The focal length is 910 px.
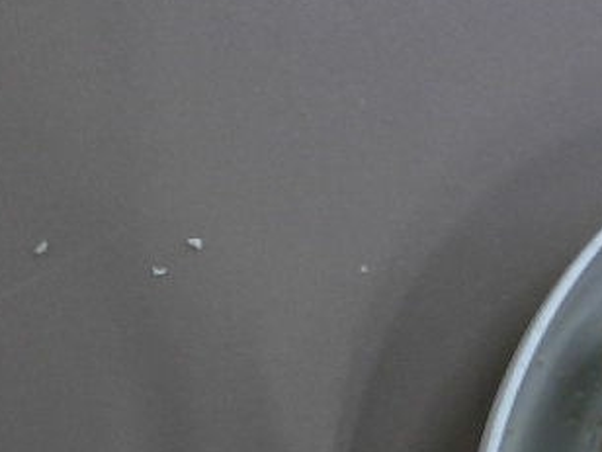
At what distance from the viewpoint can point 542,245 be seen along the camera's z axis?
7.97 inches

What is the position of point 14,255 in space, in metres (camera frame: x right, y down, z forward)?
(-0.053, 0.006, 0.172)

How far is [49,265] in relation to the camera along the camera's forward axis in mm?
173

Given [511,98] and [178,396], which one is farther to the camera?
[511,98]

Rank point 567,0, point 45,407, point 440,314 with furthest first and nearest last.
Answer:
point 567,0
point 440,314
point 45,407

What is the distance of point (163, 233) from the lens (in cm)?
18.0

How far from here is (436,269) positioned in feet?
0.638

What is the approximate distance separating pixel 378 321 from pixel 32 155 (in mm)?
75

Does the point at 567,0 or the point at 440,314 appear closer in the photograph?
the point at 440,314

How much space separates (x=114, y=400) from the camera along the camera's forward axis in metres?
0.172

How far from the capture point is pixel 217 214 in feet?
0.602

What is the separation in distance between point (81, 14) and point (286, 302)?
69 mm

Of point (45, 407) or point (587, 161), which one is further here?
point (587, 161)

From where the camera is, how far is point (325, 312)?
0.611 feet

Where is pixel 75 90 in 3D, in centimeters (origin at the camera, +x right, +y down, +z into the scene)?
(-4.3, -2.6, 18.0)

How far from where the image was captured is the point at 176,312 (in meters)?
0.178

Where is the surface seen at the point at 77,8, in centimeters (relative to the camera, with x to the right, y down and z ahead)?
(-4.3, -4.2, 18.3)

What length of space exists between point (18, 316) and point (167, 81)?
0.054 m

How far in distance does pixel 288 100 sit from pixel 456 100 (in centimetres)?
3.9

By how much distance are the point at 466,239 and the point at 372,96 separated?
37 millimetres

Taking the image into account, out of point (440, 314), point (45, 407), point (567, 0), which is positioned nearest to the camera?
point (45, 407)

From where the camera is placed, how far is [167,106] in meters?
0.184
